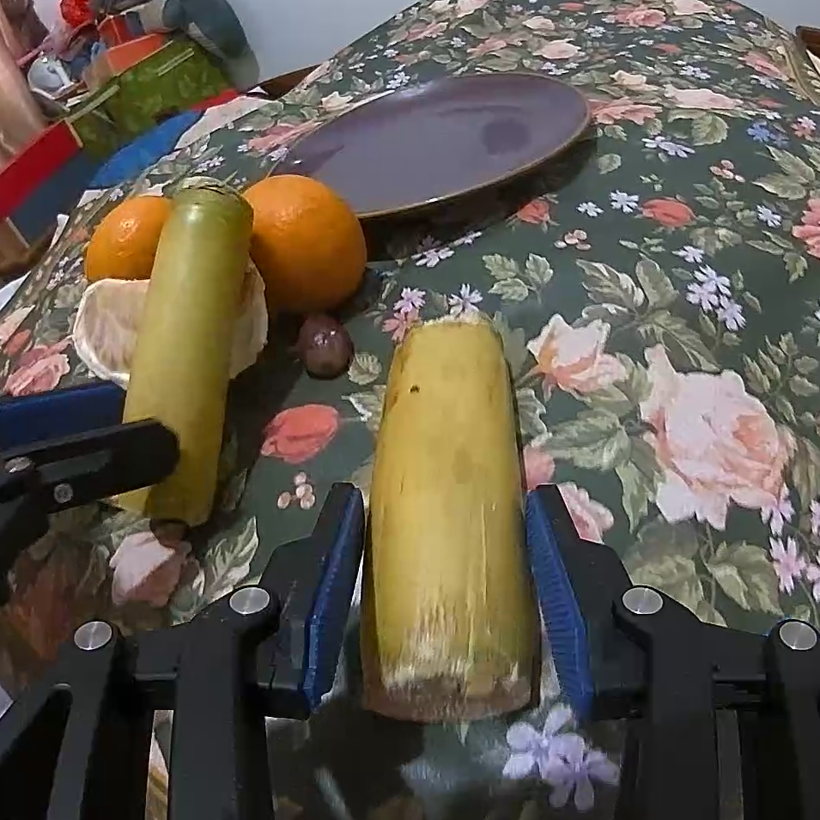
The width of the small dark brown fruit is 20 mm.
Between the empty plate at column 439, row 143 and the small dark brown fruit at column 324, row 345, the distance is 173 mm.
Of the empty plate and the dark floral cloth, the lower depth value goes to the dark floral cloth.
